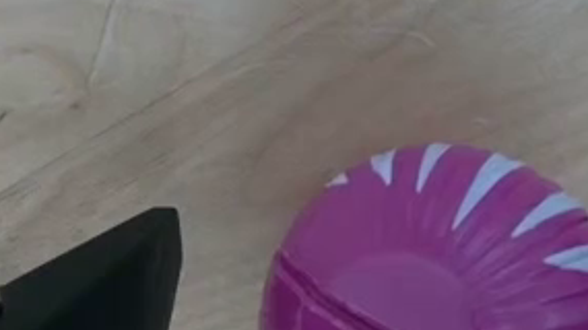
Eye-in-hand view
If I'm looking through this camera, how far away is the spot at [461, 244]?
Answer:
3.5 inches
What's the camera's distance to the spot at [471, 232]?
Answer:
3.5 inches
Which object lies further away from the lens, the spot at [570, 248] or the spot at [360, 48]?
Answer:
the spot at [360, 48]
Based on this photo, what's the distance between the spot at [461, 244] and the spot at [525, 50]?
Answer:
1.7 inches
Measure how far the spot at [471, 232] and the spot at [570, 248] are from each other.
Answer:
0.5 inches
